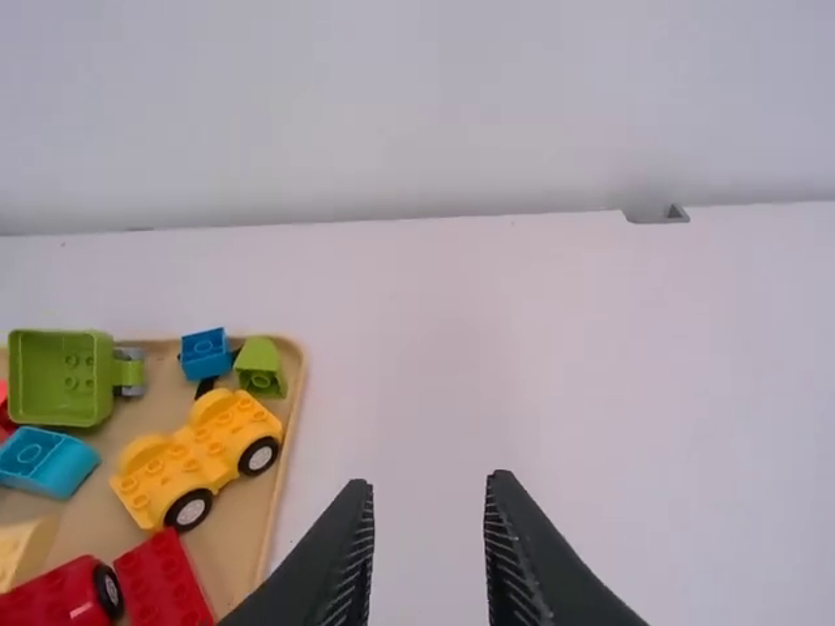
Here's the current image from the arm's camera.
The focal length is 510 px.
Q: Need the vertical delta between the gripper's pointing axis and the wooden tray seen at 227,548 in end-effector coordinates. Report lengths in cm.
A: 17.2 centimeters down
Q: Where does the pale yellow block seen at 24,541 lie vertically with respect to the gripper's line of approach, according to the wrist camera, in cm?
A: 16.3 centimeters down
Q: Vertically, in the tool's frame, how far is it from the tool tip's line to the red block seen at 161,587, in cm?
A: 16.1 centimeters down
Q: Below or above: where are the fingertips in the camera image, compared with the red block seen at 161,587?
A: above
